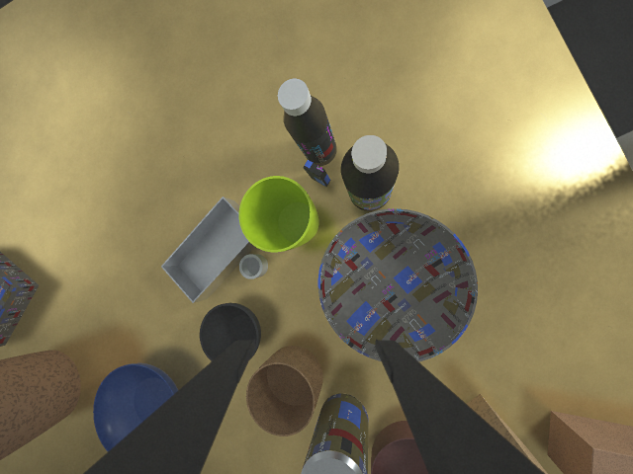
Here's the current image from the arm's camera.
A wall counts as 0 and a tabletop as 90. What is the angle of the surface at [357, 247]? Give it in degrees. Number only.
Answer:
49
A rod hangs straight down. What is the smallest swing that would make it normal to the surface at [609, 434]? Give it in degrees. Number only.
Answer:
90
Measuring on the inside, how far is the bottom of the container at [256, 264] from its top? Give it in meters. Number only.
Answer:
0.02
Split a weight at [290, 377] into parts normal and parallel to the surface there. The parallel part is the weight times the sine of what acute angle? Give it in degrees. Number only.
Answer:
0
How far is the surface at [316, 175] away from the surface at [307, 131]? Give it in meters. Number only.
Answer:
0.06
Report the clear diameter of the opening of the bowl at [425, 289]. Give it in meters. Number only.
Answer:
0.17
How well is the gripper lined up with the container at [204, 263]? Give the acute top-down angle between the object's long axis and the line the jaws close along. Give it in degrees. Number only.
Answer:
46
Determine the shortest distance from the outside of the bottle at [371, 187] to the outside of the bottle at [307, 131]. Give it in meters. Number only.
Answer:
0.04
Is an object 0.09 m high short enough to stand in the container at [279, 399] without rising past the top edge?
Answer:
nope
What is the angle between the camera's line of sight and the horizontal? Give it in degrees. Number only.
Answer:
79
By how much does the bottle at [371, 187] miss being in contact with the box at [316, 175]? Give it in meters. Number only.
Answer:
0.03
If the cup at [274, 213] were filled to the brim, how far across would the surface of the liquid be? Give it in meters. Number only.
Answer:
0.08
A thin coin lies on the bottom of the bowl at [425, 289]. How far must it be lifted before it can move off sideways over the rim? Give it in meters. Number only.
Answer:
0.06
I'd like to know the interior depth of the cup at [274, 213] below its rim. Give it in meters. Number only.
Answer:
0.10
